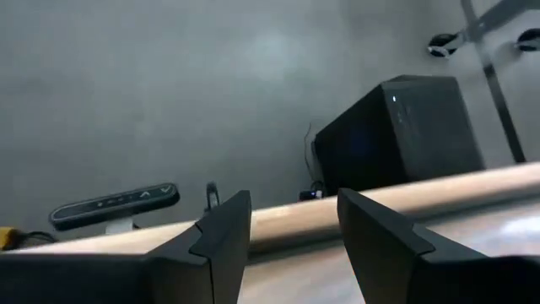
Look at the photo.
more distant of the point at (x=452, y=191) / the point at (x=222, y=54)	the point at (x=222, y=54)
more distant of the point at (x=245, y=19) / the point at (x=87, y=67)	the point at (x=245, y=19)
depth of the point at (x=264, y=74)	111.0 centimeters
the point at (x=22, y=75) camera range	94.2 centimeters
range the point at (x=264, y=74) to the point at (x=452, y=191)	91.8 centimeters
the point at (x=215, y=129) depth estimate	102.9 centimeters
